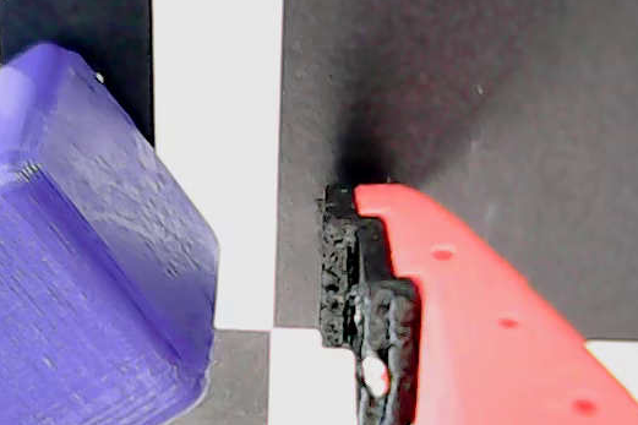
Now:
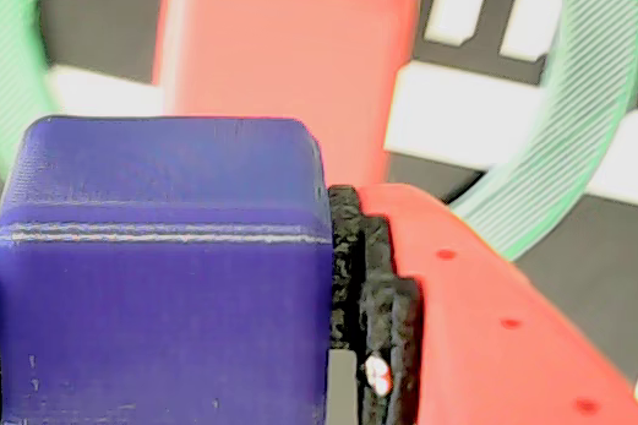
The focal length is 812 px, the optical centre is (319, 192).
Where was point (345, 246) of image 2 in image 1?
moved
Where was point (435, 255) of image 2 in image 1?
moved
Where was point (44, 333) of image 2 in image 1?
out of view
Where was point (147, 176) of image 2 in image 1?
out of view
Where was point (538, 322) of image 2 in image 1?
on the gripper
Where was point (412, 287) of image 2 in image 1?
on the gripper
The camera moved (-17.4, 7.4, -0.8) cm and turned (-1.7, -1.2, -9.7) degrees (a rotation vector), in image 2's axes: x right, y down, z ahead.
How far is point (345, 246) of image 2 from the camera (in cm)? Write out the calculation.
In image 1: it moved, so can't triangulate
Depth: about 11.5 cm
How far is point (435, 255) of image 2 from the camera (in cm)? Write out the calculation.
In image 1: it moved, so can't triangulate
Depth: about 10.5 cm
